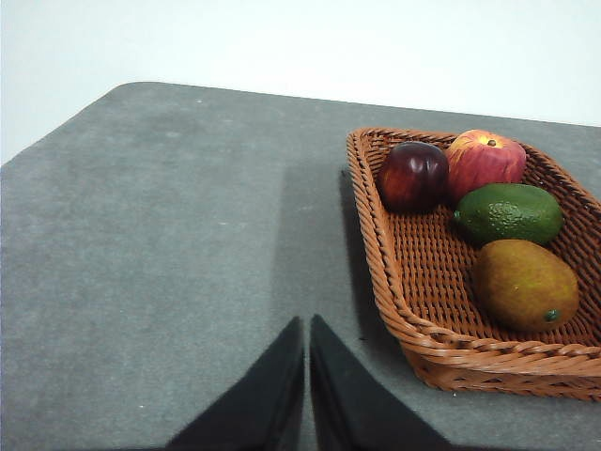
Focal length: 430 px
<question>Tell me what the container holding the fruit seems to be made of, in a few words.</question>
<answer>Woven wicker or rattan</answer>
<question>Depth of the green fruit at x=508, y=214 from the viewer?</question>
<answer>Approx. 32.7cm.</answer>
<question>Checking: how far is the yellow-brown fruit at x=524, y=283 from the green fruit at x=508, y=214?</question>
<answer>Approx. 8.7cm.</answer>
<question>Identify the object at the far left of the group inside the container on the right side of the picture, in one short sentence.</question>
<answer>It is a dark reddish-purple round fruit, possibly a plum or a dark apple.</answer>
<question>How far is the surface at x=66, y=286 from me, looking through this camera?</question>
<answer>Approx. 28.8cm.</answer>
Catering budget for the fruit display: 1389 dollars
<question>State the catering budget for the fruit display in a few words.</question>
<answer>1389 dollars</answer>
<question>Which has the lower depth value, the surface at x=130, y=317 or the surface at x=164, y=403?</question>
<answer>The surface at x=164, y=403.</answer>
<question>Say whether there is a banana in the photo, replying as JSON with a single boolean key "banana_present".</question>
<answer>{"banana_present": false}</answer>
